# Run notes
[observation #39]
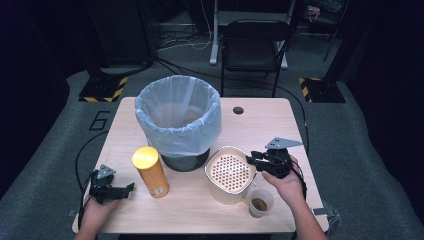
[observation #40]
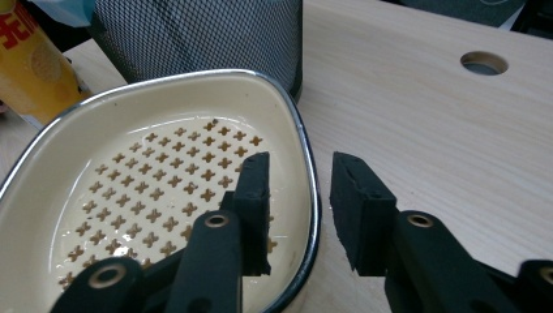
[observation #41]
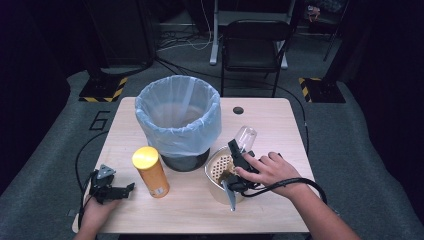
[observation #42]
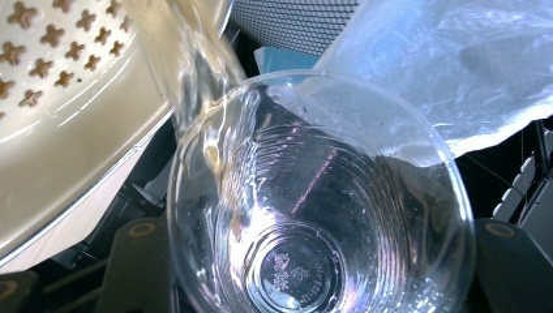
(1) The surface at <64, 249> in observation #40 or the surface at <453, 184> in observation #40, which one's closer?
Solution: the surface at <64, 249> in observation #40
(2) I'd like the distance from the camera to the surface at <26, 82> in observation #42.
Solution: 83 millimeters
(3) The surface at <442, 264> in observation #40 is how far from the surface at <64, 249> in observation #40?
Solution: 145 millimeters
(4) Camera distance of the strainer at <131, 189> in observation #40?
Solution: 150 millimeters
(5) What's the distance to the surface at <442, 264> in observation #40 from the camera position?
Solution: 56 millimeters
